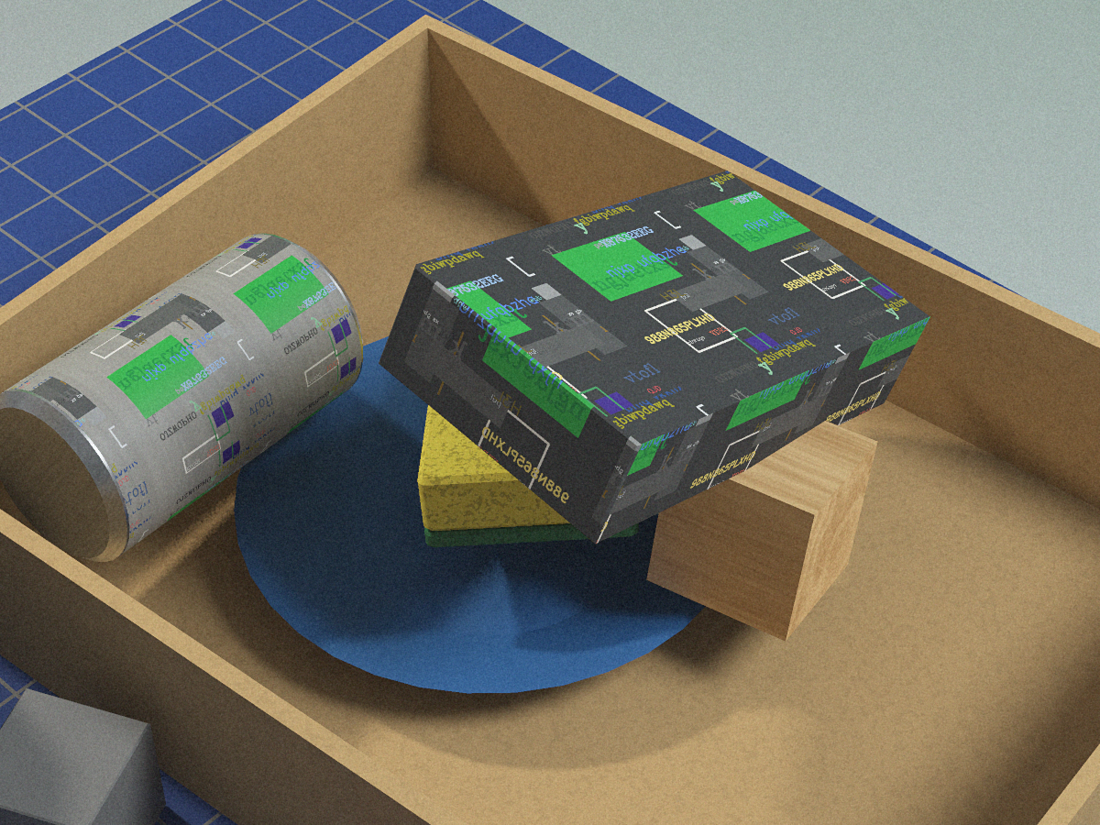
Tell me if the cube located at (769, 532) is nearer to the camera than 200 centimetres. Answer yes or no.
Yes
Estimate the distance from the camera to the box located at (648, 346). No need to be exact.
Estimated at 69 centimetres.
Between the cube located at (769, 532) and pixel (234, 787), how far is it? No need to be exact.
They're about 19 centimetres apart.
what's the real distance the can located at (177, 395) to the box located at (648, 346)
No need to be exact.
That's roughly 16 centimetres.
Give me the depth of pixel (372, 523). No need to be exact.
Somewhere near 81 centimetres.
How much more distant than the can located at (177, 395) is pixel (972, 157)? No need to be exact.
Approximately 157 centimetres.
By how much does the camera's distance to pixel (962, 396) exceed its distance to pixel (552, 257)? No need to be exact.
12 centimetres more distance.
